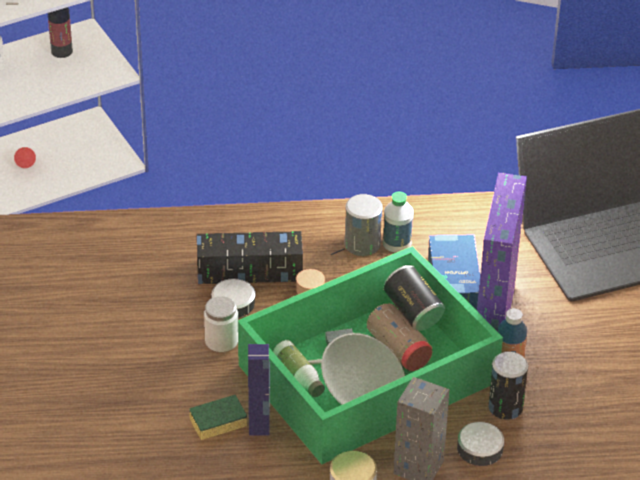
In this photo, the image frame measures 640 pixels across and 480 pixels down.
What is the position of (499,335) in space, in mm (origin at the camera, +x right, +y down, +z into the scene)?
(337, 179, 3782)

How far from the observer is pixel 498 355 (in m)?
3.740

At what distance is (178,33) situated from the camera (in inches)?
242.66

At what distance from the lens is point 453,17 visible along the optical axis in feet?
20.483

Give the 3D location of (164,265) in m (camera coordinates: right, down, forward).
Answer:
(-0.316, 0.052, 4.091)

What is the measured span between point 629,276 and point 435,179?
1.645 metres

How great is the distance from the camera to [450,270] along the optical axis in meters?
4.006

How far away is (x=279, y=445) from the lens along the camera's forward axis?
12.238 ft

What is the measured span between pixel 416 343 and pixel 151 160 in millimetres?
2035

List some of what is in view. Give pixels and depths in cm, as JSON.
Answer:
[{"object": "bowl", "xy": [358, 366], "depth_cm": 383.7}, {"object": "jar", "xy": [221, 324], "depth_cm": 385.3}]

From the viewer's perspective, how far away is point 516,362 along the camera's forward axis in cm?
372.7

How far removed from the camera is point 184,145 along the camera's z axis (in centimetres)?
576.3

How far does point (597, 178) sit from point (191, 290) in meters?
0.876

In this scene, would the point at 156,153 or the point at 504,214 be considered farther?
the point at 156,153

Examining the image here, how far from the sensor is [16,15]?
5.136 meters

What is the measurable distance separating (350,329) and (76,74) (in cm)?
181.5

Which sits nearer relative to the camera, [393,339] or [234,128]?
[393,339]

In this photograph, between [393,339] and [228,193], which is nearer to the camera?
[393,339]
